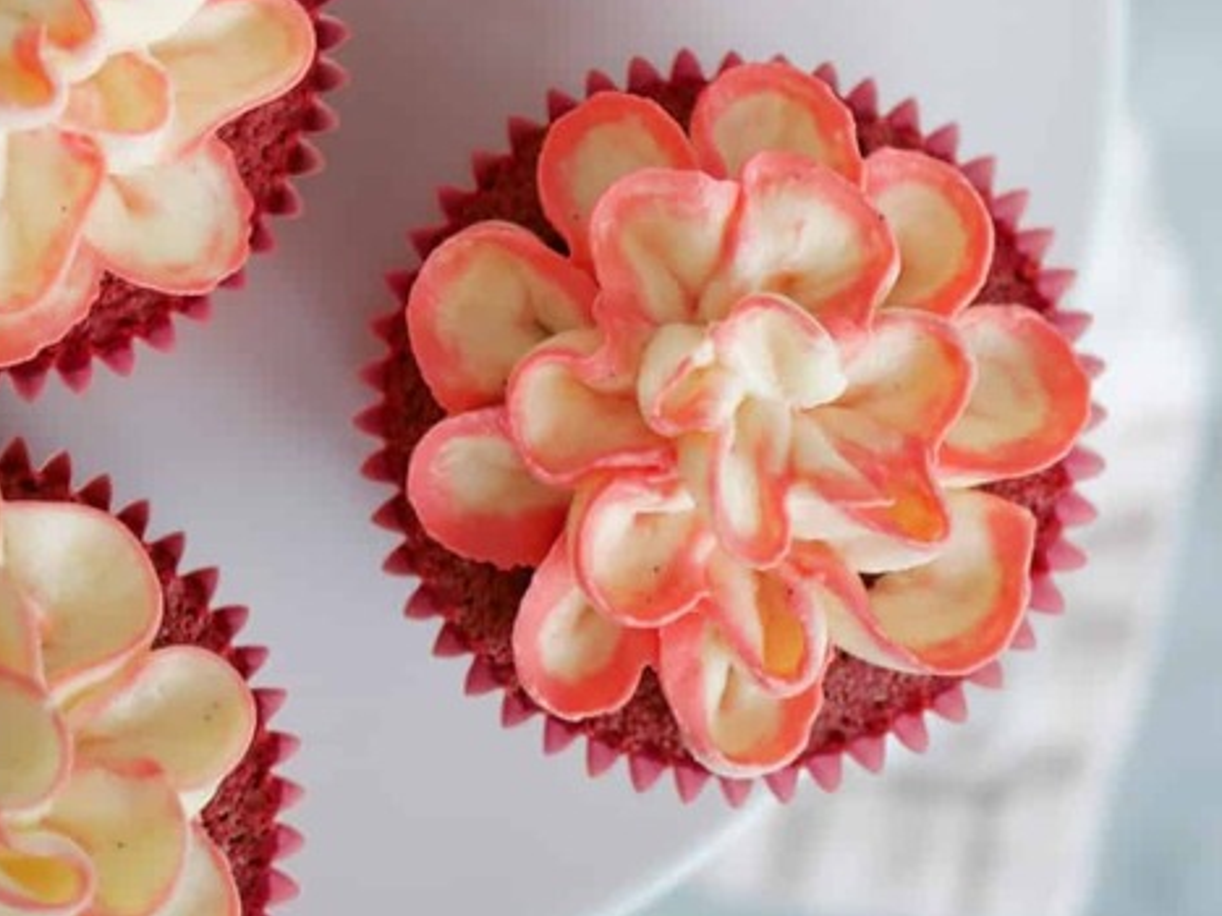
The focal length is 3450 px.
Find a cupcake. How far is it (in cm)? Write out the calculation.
Location: (731, 427)
Edge pixels: (679, 61), (783, 794)
Size in the image = sqrt((783 - 679)^2 + (794 - 61)^2) = 740 px
Physical size ≈ 7.0 cm
Depth = focal length * physical size / size in the image = 3450 * 7.0 / 740 = 32.6 cm
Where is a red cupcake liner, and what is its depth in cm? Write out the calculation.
Location: (498, 592)
Edge pixels: (378, 482), (1100, 461)
Size in the image = sqrt((1100 - 378)^2 + (482 - 461)^2) = 722 px
Physical size ≈ 7.1 cm
Depth = focal length * physical size / size in the image = 3450 * 7.1 / 722 = 33.9 cm
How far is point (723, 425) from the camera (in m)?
0.318
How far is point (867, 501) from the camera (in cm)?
31.7
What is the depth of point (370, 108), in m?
0.363
